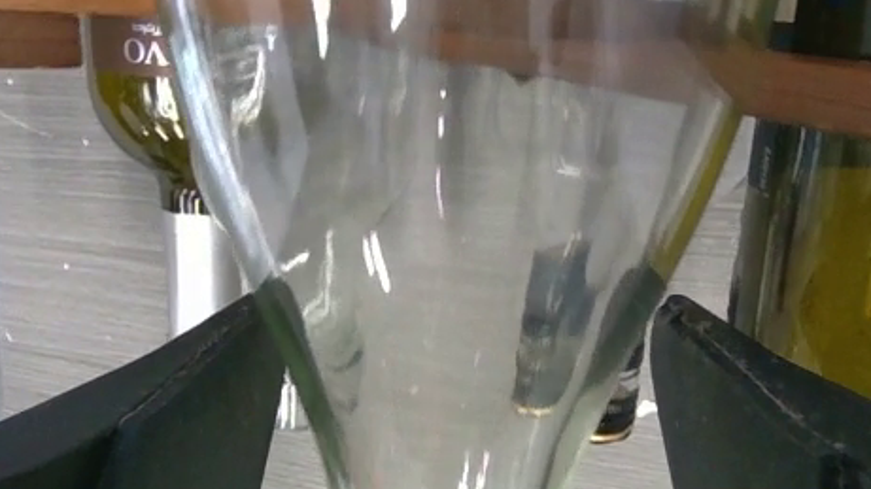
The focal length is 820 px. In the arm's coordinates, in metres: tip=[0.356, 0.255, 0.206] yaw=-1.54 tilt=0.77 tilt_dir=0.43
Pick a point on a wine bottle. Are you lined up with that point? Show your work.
Wine bottle: at (443, 219)
Spot straight below the gripper: (463, 309)
Gap right in the image ≈ 0.004 m
Gap up in the image ≈ 0.021 m
Image right, in the arm's axes = (cos(yaw), sin(yaw)) = (cos(-1.54), sin(-1.54)) = (0.031, -1.000)
Image up, in the arm's axes = (-sin(yaw), cos(yaw)) = (1.000, 0.031)
Move = gap right × image right + gap up × image up = 0.004 × (0.031, -1.000) + 0.021 × (1.000, 0.031) = (0.021, -0.003) m
New position = tip + move = (0.356, 0.255) + (0.021, -0.003) = (0.377, 0.252) m
Distance to move = √(0.021² + (-0.003)²) = 0.021 m
Lined up (within 0.02 m)? 0.021 ≥ 0.02, so no
